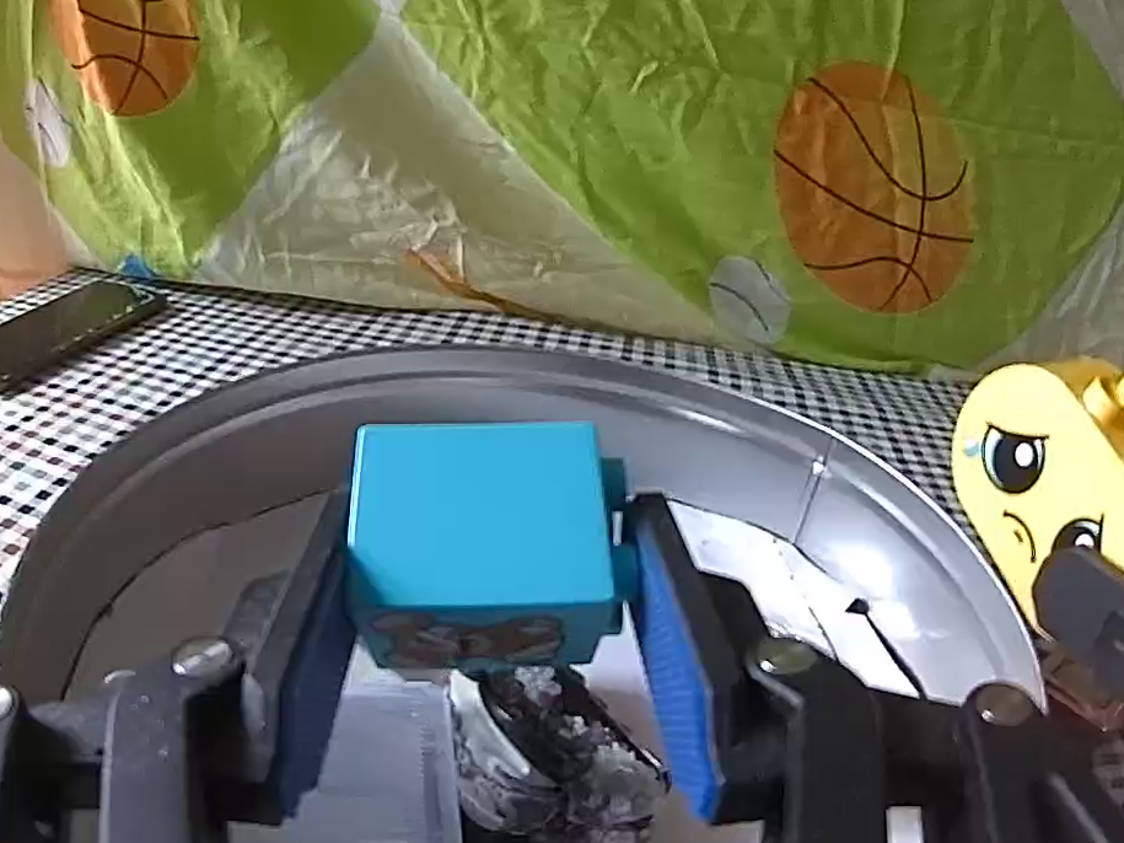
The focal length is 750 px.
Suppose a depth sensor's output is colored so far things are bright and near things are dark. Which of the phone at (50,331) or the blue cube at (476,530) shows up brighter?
The phone
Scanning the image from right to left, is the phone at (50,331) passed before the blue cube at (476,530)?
No
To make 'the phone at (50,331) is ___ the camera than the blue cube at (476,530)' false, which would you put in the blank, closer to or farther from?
Closer to
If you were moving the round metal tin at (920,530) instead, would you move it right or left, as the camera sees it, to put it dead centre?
Left
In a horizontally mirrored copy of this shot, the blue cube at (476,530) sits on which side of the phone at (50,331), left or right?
Left
